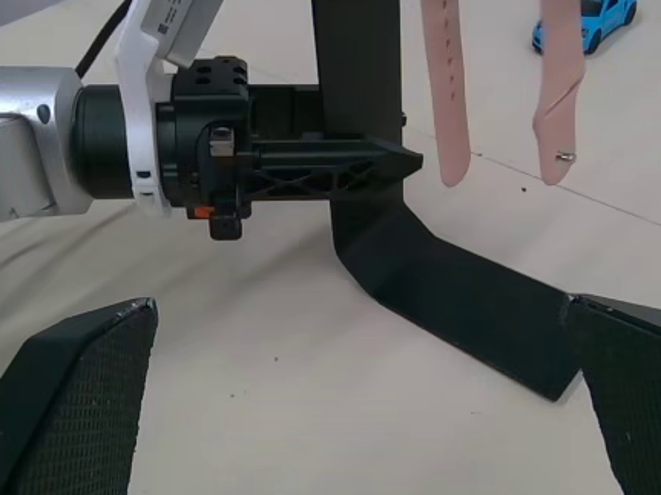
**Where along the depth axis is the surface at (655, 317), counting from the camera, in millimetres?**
84

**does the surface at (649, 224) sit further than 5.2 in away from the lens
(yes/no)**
yes

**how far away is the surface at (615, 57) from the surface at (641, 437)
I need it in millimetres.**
430

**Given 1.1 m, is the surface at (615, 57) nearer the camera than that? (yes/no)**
yes

